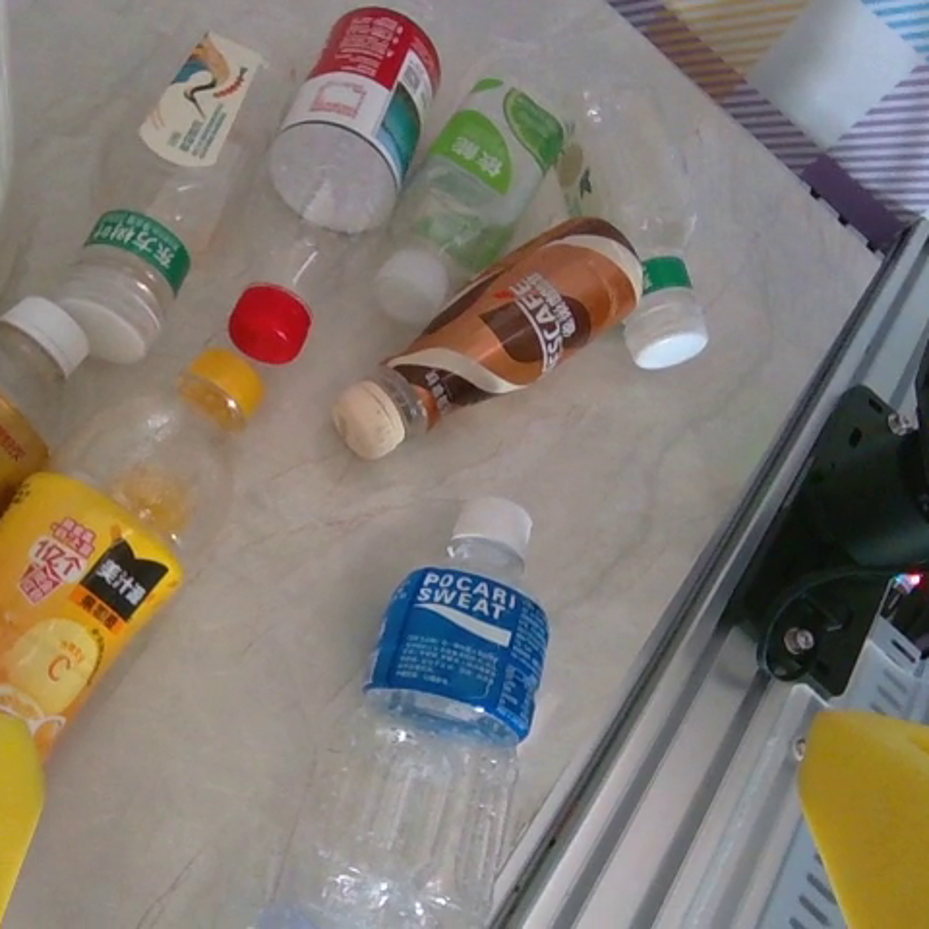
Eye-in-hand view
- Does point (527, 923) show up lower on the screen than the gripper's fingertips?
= yes
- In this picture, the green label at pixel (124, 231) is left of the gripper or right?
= left
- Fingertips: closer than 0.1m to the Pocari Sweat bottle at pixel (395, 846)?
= no
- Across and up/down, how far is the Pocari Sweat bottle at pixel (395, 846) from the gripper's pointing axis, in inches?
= left 0.3 / down 6.2
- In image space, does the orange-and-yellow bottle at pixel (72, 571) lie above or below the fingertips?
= above
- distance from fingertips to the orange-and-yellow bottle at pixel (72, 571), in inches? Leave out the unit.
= 6.8
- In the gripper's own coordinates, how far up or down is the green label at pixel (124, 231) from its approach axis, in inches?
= up 1.0
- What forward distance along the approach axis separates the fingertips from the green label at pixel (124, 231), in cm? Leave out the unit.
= 23.6
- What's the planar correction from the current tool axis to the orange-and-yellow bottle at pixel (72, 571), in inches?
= left 4.1 / down 2.2
